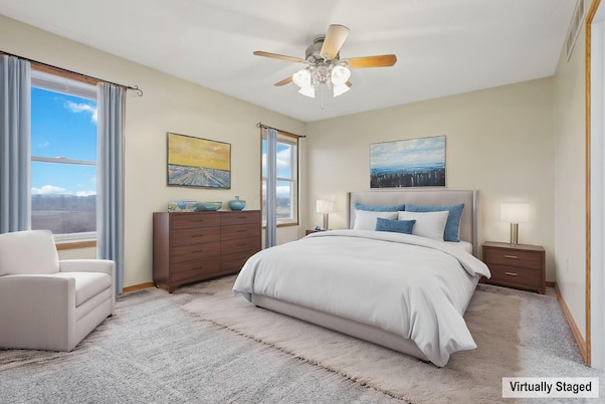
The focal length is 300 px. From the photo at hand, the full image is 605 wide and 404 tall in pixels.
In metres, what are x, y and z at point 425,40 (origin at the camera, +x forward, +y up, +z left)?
(3.01, 1.60, -1.22)

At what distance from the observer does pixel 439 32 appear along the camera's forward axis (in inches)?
112

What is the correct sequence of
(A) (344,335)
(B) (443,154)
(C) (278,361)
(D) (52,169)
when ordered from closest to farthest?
(C) (278,361) → (A) (344,335) → (D) (52,169) → (B) (443,154)

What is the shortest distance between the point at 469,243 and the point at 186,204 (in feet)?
12.5

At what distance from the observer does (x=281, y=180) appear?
18.9 feet

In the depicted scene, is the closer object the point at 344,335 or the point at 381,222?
the point at 344,335

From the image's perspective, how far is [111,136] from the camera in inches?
129

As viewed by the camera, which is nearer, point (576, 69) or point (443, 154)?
point (576, 69)

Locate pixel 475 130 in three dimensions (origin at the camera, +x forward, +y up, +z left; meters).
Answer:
(4.35, 1.03, -2.48)

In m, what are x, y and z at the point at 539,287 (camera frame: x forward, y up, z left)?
(3.55, -1.00, -2.75)

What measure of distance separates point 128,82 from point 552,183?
5329mm

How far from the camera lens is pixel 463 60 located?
11.3ft

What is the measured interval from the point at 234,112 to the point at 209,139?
0.69 metres

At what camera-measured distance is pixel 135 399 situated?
1615 millimetres

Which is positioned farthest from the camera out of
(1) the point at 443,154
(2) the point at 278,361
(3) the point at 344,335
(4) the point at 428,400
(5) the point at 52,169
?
(1) the point at 443,154

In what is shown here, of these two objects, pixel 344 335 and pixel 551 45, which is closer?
pixel 344 335

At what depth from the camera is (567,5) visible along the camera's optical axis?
2.45m

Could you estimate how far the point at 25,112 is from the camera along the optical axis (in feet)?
8.80

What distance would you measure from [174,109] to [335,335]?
11.1 feet

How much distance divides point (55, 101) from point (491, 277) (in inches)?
216

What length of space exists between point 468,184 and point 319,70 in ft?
9.53

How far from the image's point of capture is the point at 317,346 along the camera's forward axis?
2.24 meters

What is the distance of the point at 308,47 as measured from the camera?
2.97 metres
